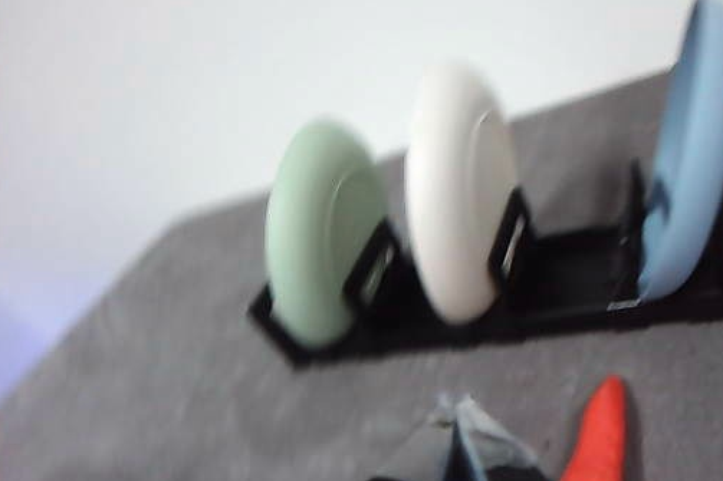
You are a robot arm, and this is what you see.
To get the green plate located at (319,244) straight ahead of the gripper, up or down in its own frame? down
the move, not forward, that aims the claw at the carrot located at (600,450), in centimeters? 8.2 cm right / 14.4 cm down
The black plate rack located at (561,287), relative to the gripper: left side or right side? right
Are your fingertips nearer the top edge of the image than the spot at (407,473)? yes
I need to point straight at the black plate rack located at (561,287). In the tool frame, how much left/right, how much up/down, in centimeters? 8.6 cm right / 11.4 cm down
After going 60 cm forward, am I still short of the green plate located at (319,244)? no
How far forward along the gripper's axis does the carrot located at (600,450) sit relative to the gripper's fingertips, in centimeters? 19.5 cm
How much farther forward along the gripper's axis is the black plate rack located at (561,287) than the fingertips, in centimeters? 37.5 cm
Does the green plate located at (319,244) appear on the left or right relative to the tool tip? left
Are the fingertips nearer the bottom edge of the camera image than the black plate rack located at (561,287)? yes
